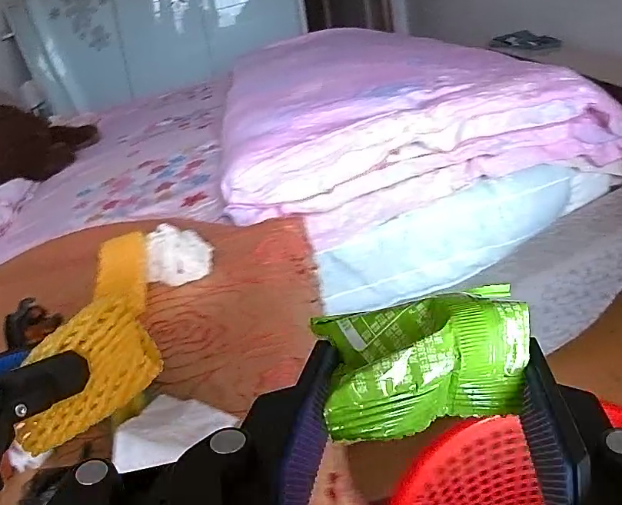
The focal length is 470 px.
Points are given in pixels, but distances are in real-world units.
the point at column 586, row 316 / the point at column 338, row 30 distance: 73.8 in
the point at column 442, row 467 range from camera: 11.1 in
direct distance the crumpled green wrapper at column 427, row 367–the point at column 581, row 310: 38.6 in
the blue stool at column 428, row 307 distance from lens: Not in frame
